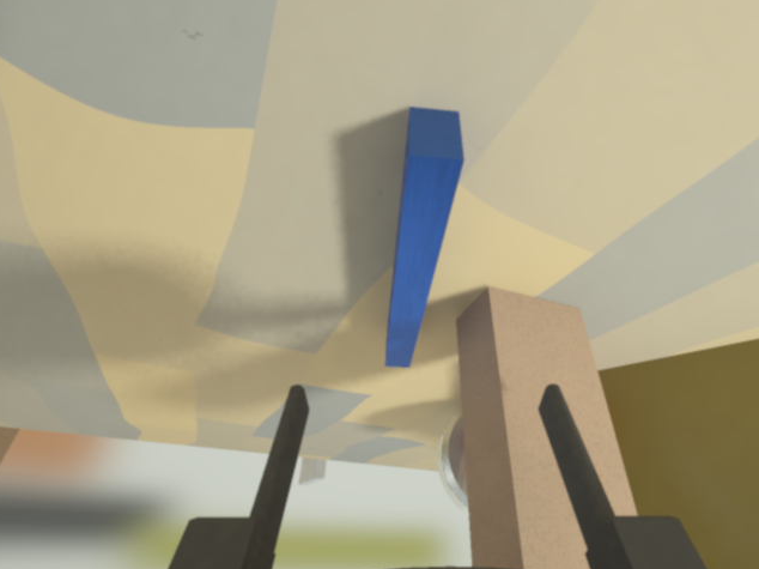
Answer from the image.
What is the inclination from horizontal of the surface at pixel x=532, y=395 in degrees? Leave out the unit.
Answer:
90
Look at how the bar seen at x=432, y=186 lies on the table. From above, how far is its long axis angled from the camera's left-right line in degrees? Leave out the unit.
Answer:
88
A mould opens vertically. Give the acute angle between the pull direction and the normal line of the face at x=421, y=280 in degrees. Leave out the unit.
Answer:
0
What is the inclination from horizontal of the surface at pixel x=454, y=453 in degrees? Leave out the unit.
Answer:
90
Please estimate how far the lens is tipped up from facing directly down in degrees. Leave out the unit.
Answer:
54
